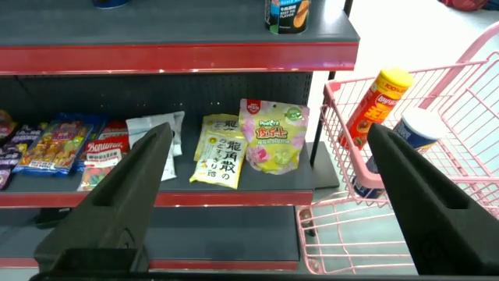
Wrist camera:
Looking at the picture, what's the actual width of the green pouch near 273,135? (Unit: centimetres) 15.4 centimetres
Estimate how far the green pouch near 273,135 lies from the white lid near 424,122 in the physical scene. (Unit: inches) 12.6 inches
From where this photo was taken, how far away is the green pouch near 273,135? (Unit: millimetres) 646 millimetres
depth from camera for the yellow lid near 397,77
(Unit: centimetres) 50.2 centimetres
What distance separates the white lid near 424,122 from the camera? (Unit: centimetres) 41.5 centimetres
